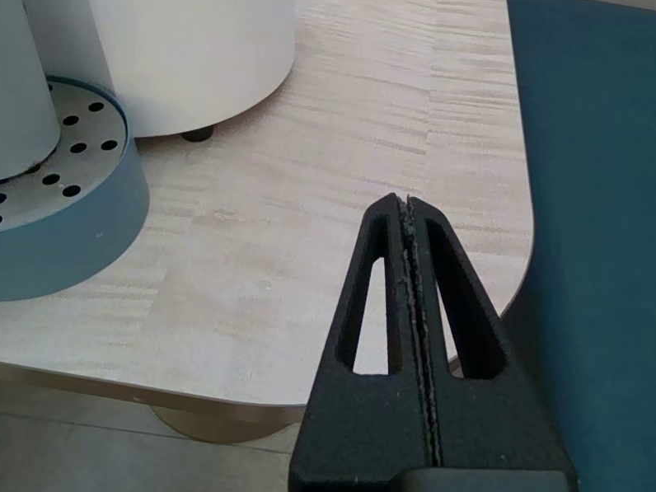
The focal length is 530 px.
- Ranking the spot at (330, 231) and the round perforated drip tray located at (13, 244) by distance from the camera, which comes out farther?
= spot at (330, 231)
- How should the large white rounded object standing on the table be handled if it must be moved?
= It should be held firmly by its sides and kept upright while being moved slowly.
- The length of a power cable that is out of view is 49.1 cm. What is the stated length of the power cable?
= 49.1 cm
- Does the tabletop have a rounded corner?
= Yes, the visible corner of the tabletop is rounded.
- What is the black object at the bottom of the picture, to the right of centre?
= It is a black gripper with two tapered fingers that have openings in them.
